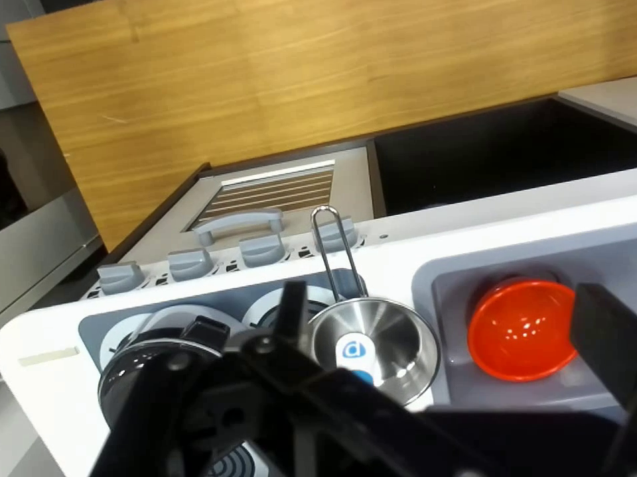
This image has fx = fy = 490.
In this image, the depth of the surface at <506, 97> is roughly 32.0in.
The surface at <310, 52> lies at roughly 32.3in from the camera.
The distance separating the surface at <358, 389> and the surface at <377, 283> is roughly 12.4in.
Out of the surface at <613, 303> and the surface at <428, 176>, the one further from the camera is the surface at <428, 176>.
